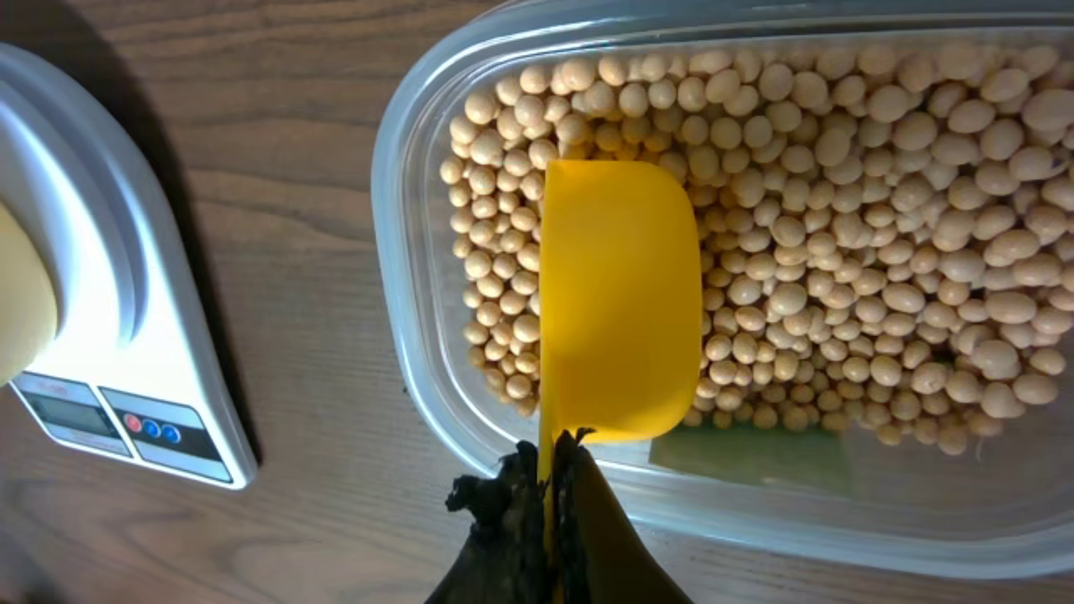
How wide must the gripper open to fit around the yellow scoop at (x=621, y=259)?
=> 3.2 cm
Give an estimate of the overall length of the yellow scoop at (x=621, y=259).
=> 5.6 cm
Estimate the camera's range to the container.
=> 11.8 cm
